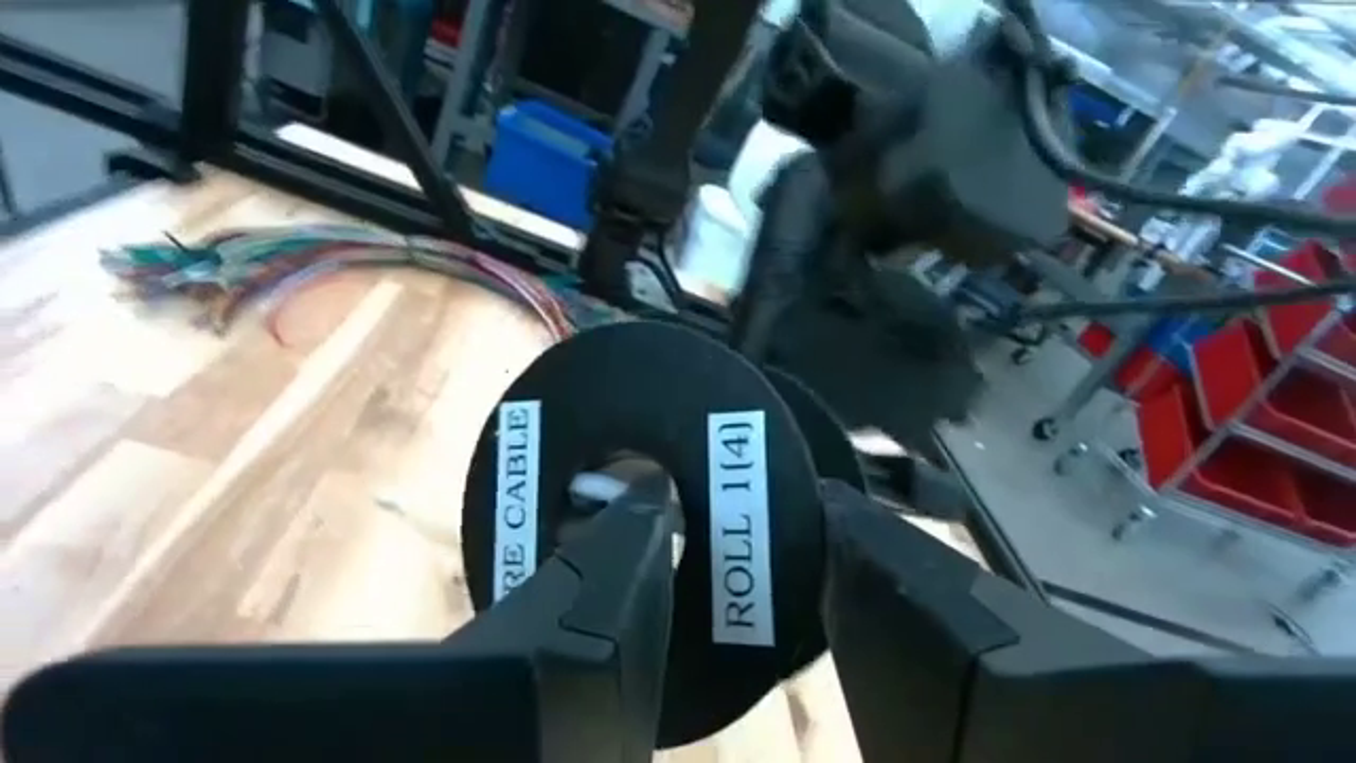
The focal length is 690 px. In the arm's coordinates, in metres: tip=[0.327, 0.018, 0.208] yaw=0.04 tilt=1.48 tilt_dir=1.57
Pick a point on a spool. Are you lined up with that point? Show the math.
Spool: pixel (679, 399)
Going straight down, the gripper lands at: (748, 502)
Offset right in the picture ≈ -0.016 m
Offset up in the picture ≈ 0.005 m
Picture right, in the arm's axes = (cos(yaw), sin(yaw)) = (cos(0.04), sin(0.04)) = (0.999, 0.040)
Picture up, in the arm's axes = (-sin(yaw), cos(yaw)) = (-0.040, 0.999)
Move = offset right × picture right + offset up × picture up = -0.016 × (0.999, 0.040) + 0.005 × (-0.040, 0.999) = (-0.016, 0.004) m
Goal = tip + move = (0.327, 0.018) + (-0.016, 0.004) = (0.311, 0.022) m
Length of the move = √((-0.016)² + 0.004²) = 0.016 m
Lined up (within 0.02 m)? 0.016 < 0.02, so yes
